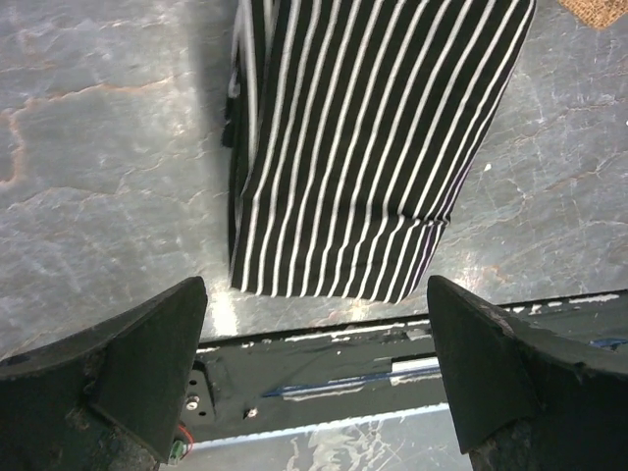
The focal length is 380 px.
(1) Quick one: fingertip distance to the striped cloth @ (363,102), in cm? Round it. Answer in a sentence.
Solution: Measured at the fingertips, my distance to the striped cloth @ (363,102) is 10 cm.
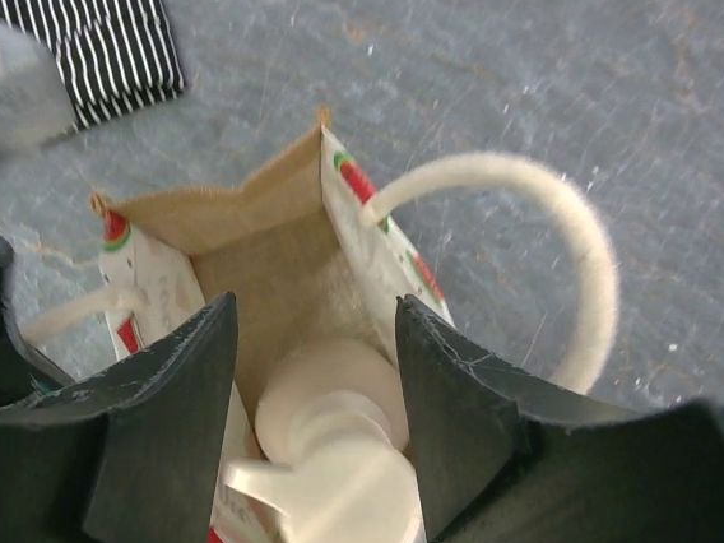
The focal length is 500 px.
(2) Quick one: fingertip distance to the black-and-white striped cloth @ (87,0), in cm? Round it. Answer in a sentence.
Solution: Measured at the fingertips, my distance to the black-and-white striped cloth @ (87,0) is 40 cm.
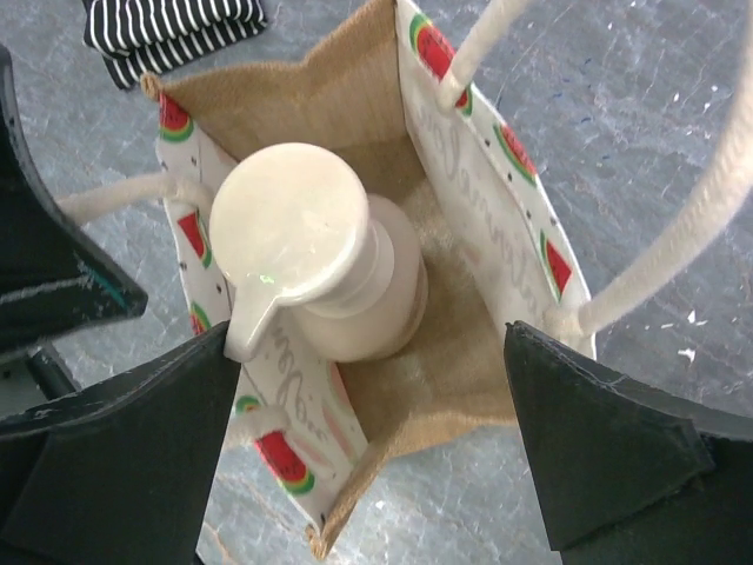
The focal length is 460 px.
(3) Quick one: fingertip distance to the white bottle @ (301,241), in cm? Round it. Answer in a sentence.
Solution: Measured at the fingertips, my distance to the white bottle @ (301,241) is 4 cm.
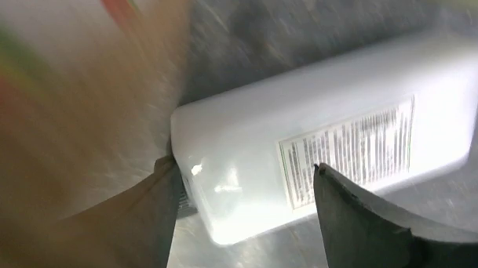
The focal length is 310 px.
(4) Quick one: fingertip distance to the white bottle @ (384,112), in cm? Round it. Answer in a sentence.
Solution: Measured at the fingertips, my distance to the white bottle @ (384,112) is 8 cm.
